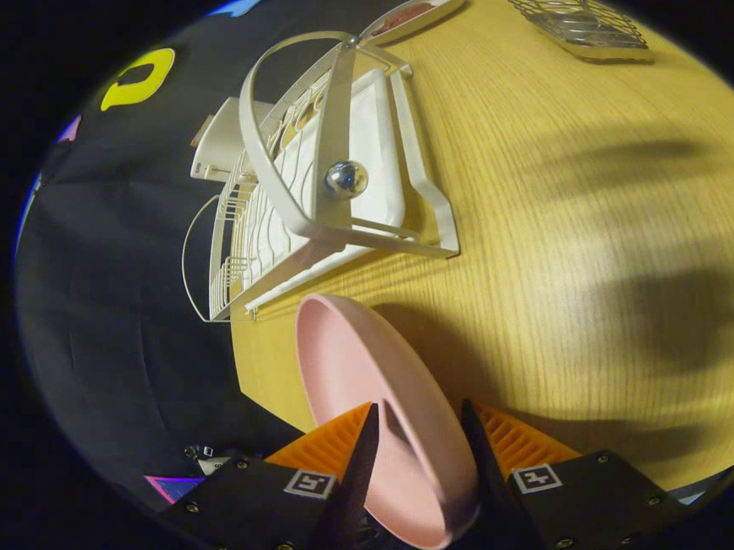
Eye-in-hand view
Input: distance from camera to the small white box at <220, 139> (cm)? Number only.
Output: 39.6
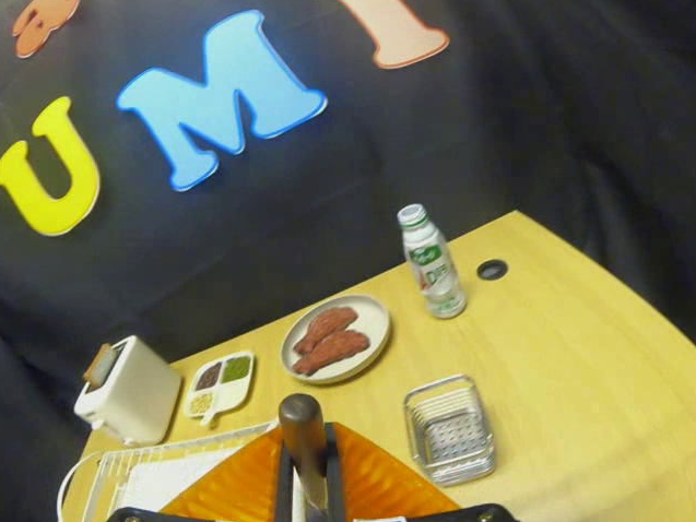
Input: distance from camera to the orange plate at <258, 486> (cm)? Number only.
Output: 8.8
